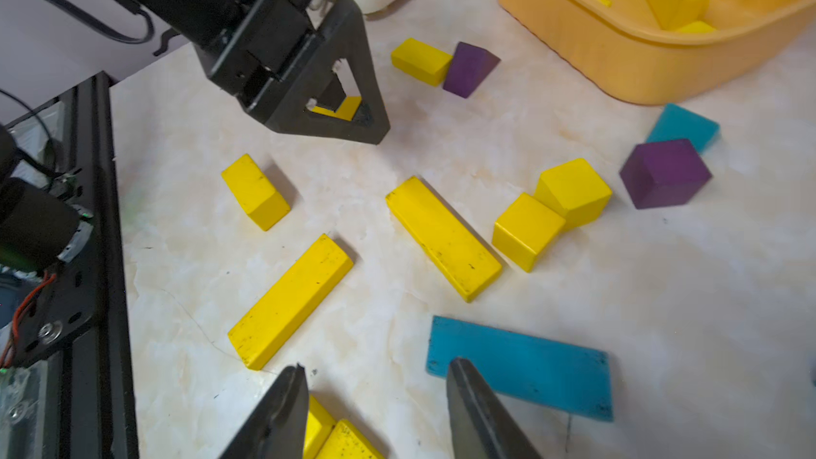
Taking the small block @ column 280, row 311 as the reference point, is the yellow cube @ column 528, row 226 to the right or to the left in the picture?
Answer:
right
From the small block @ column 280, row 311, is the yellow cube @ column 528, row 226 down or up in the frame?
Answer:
up
